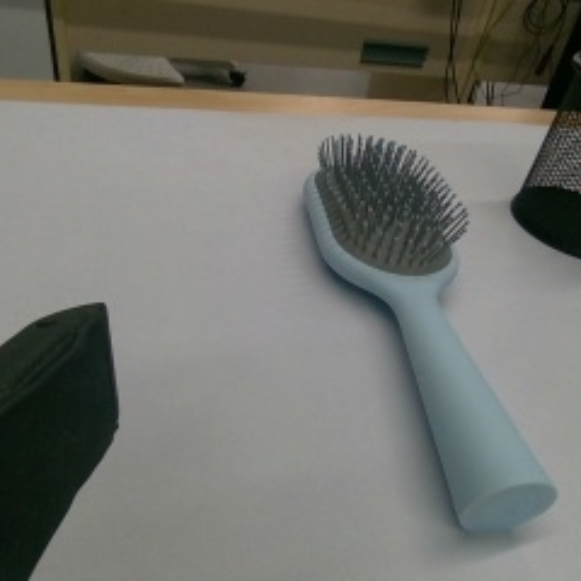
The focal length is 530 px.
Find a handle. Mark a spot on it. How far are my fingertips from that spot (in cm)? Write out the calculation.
Where the fingertips would meet: at (350, 325), depth ≈ 11.4 cm
Handle: at (499, 482), depth ≈ 15.7 cm
Ahead = object depth - fingertip depth = 15.7 - 11.4 = 4.3 cm
Right of the fingertips ≈ 4.9 cm
Down from the fingertips ≈ 5.0 cm
Total distance = sqrt(ahead^2 + right^2 + down^2) = sqrt(4.3^2 + 4.9^2 + 5.0^2) = 8.2 cm
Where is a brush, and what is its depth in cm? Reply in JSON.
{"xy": [388, 219], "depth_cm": 25.8}
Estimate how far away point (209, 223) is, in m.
0.278
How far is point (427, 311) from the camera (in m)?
0.223
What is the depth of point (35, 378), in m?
0.068
